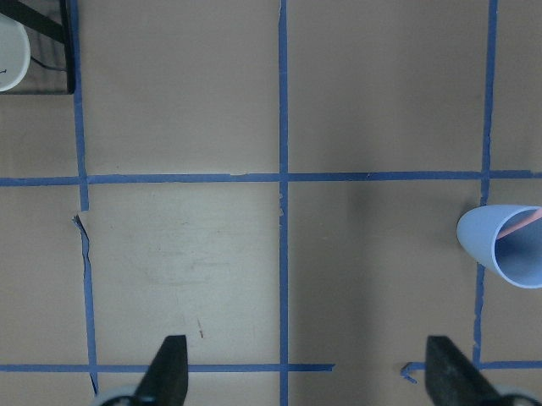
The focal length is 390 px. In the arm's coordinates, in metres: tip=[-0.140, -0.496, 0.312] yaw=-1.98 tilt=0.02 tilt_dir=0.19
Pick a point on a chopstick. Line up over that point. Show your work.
Chopstick: at (518, 227)
Going straight down, the gripper lands at: (286, 228)
Gap right in the picture ≈ 0.254 m
Gap up in the picture ≈ 0.007 m
Picture right, in the arm's axes = (cos(yaw), sin(yaw)) = (cos(-1.98), sin(-1.98)) = (-0.398, -0.917)
Picture up, in the arm's axes = (-sin(yaw), cos(yaw)) = (0.917, -0.398)
Move = gap right · picture right + gap up · picture up = 0.254 · (-0.398, -0.917) + 0.007 · (0.917, -0.398) = (-0.095, -0.236) m
New position = tip + move = (-0.140, -0.496) + (-0.095, -0.236) = (-0.235, -0.732) m
Length of the move = √((-0.095)² + (-0.236)²) = 0.254 m
Lined up to begin with (within 0.02 m)? 0.254 ≥ 0.02, so no
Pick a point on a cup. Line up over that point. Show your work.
Cup: at (508, 245)
Going straight down, the gripper lands at: (286, 228)
Gap right in the picture ≈ 0.262 m
Gap up in the picture ≈ -0.021 m
Picture right, in the arm's axes = (cos(yaw), sin(yaw)) = (cos(-1.98), sin(-1.98)) = (-0.398, -0.917)
Picture up, in the arm's axes = (-sin(yaw), cos(yaw)) = (0.917, -0.398)
Move = gap right · picture right + gap up · picture up = 0.262 · (-0.398, -0.917) + (-0.021) · (0.917, -0.398) = (-0.124, -0.232) m
New position = tip + move = (-0.140, -0.496) + (-0.124, -0.232) = (-0.264, -0.728) m
Length of the move = √((-0.124)² + (-0.232)²) = 0.263 m
Lined up to begin with (within 0.02 m)? 0.263 ≥ 0.02, so no
